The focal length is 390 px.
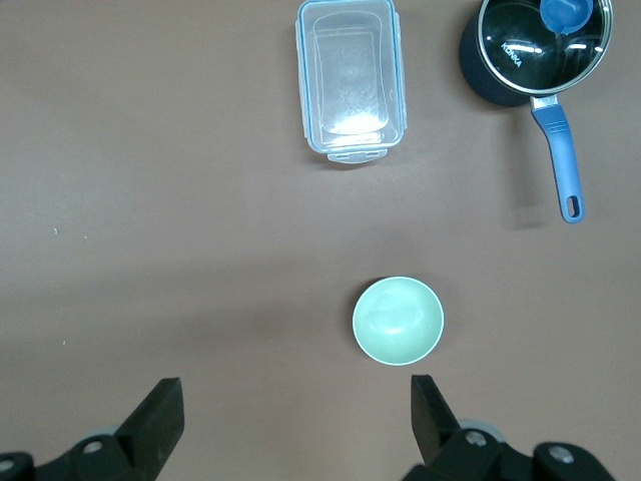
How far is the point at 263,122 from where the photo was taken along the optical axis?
59.1 cm

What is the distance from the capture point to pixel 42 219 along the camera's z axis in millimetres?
608

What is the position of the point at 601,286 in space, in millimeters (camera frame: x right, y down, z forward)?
(444, 70, 612)

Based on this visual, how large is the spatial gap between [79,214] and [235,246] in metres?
0.252

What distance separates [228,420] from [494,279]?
49.0 cm

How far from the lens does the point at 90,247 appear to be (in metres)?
0.613

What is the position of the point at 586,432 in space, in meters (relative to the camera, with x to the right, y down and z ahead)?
(0.436, 0.315, 0.636)

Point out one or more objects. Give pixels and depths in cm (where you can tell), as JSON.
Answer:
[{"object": "blue handle", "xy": [560, 146], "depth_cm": 51.9}, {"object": "clear lidded plastic container", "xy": [350, 81]}]

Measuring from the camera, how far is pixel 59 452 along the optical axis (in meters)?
0.647

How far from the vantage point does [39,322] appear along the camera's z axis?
2.054 feet

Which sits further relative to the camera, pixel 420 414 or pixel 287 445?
pixel 287 445

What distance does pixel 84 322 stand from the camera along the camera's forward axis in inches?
24.62

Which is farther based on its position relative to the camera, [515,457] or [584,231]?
[584,231]

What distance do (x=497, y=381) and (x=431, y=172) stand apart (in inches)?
14.03

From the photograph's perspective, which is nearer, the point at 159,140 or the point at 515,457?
the point at 515,457

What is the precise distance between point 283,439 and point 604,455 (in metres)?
0.533

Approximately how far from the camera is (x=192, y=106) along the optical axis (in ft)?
1.933

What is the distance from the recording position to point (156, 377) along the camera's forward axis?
634 mm
